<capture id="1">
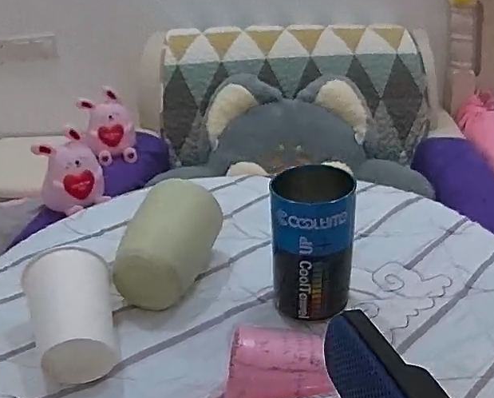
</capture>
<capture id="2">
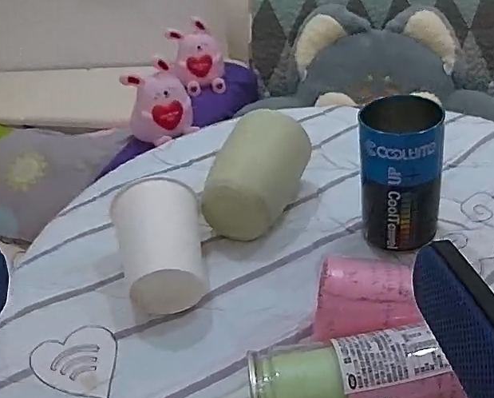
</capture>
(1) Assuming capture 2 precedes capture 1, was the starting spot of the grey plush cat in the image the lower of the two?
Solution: No
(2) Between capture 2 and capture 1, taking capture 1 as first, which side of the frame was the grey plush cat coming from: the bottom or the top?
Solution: The bottom
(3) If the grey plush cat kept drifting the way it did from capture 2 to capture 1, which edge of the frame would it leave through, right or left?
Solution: Left
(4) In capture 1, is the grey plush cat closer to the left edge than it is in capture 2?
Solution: Yes
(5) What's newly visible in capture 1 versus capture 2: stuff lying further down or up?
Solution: Up
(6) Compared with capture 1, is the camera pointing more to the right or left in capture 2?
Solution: Left
